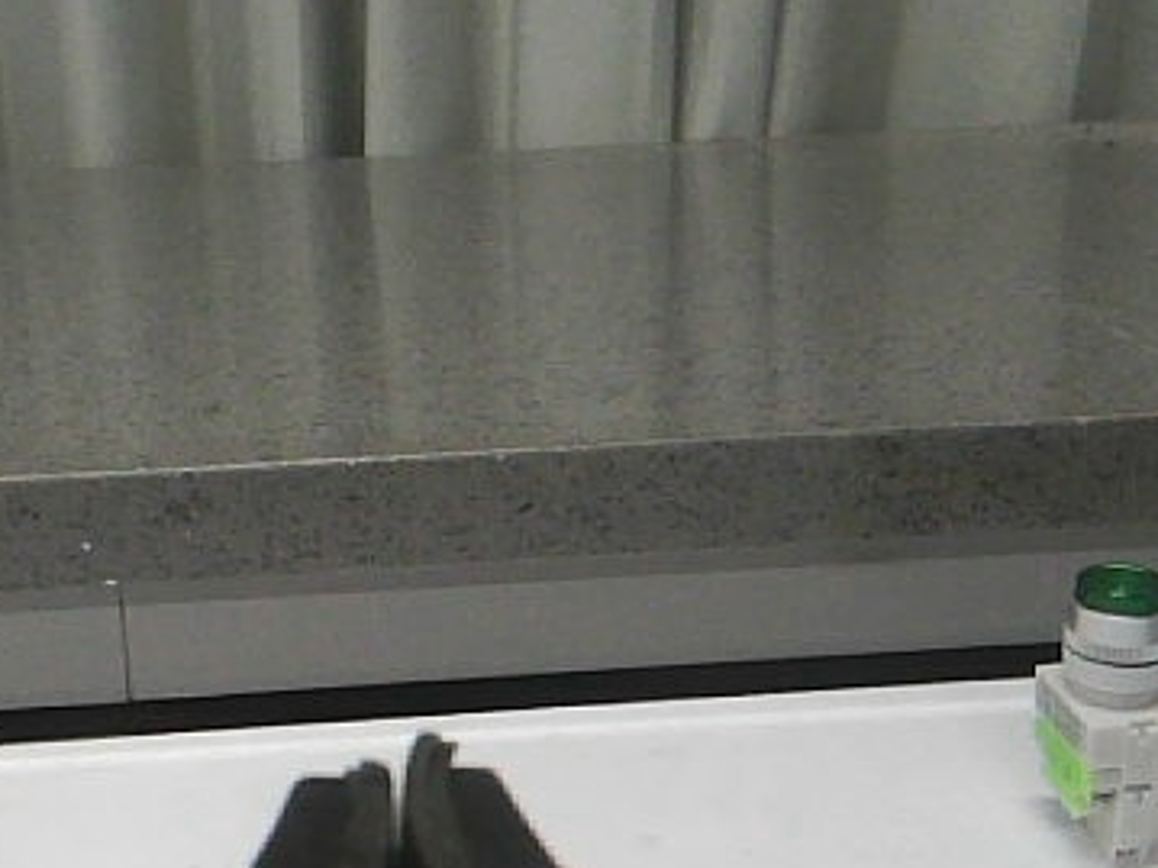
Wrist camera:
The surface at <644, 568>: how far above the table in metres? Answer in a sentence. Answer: It's 0.048 m up.
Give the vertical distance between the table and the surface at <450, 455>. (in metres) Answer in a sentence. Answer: It's 0.095 m up.
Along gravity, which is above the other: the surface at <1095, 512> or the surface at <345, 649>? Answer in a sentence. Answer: The surface at <1095, 512> is higher.
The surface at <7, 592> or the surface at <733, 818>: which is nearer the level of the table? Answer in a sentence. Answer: The surface at <733, 818> is lower.
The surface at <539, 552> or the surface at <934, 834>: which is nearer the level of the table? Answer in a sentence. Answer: The surface at <934, 834> is lower.
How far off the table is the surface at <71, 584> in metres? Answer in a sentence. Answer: It's 0.058 m up.
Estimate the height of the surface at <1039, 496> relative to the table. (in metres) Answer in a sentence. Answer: Its height is 0.071 m.
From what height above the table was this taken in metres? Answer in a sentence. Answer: The camera is at 0.267 m.
